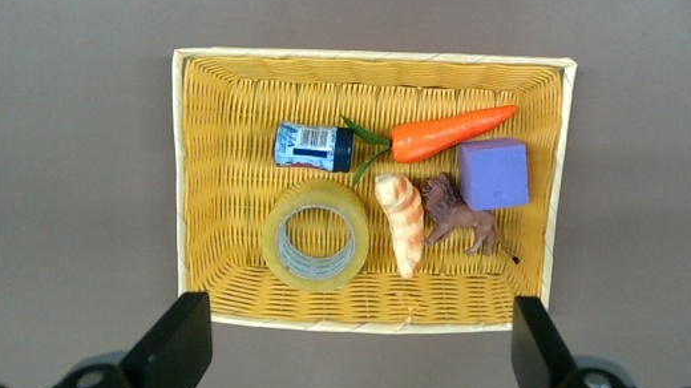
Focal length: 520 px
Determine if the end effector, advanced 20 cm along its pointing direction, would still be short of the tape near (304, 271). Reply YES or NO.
YES

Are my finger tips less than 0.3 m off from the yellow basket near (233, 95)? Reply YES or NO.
NO

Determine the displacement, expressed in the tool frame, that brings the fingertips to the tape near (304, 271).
left 8.6 cm, down 14.2 cm, forward 36.1 cm

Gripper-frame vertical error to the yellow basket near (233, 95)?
up 4.2 cm

